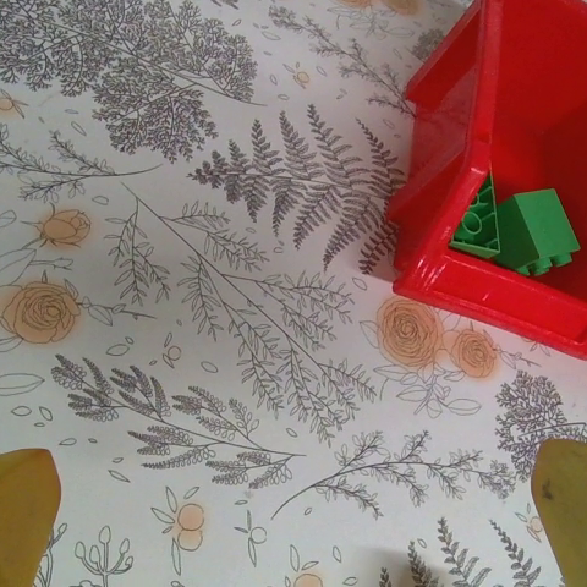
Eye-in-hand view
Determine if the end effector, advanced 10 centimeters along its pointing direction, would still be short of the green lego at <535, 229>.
yes
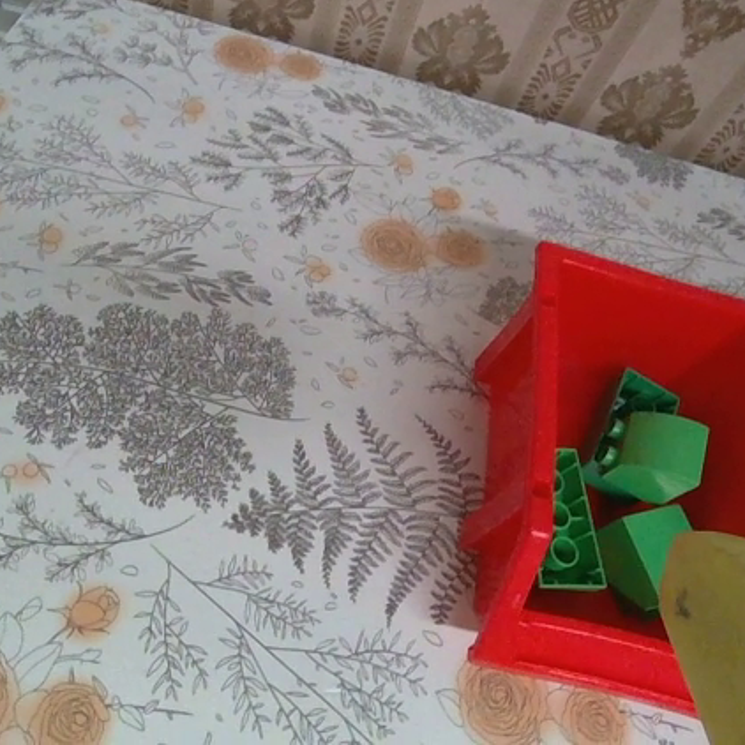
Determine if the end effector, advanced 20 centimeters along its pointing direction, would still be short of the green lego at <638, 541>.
no
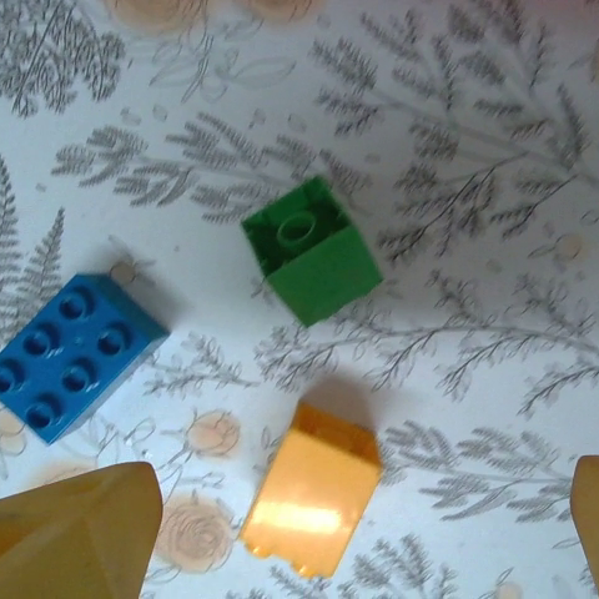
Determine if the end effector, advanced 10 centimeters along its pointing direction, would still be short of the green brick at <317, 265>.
no
